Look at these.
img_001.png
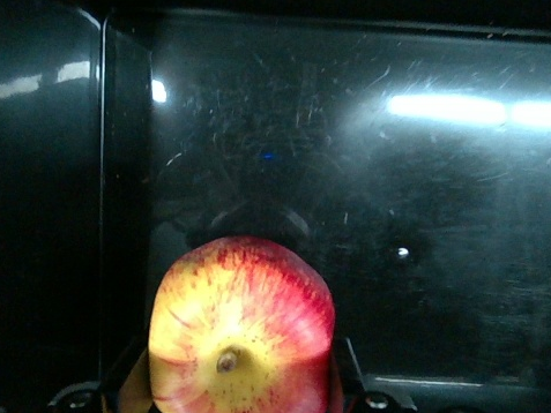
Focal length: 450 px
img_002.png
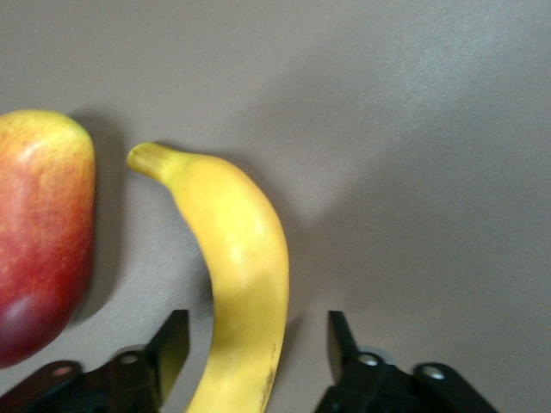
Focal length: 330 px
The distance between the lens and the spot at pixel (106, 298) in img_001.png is 0.225 m.
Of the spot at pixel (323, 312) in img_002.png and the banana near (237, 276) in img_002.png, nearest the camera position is the banana near (237, 276) in img_002.png.
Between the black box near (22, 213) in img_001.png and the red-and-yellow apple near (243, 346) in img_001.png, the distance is 0.092 m.
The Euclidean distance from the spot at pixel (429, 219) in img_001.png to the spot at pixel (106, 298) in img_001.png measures 0.164 m.
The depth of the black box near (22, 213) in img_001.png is 0.157 m.
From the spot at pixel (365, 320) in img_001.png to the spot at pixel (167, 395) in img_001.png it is 0.114 m.
